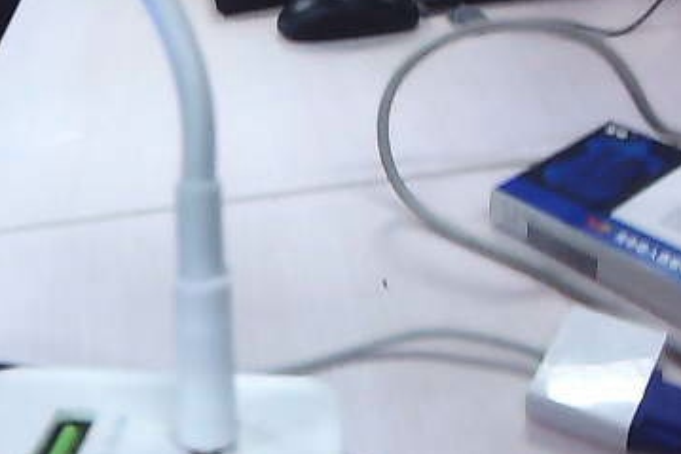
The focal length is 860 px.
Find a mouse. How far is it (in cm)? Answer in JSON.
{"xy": [334, 8], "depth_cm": 67.4}
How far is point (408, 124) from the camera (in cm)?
56.1
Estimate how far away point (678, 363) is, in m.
0.363
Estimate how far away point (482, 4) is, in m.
0.698
